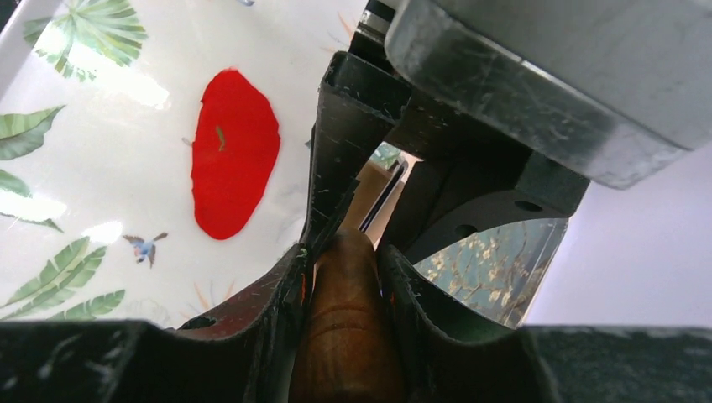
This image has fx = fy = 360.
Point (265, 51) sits 31.6 centimeters from the camera.
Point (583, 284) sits 60.4 centimeters from the camera.
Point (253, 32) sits 30.8 centimeters from the camera.
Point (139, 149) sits 28.1 centimeters from the camera.
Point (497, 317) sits 57.3 centimeters from the camera.
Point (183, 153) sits 29.7 centimeters from the camera.
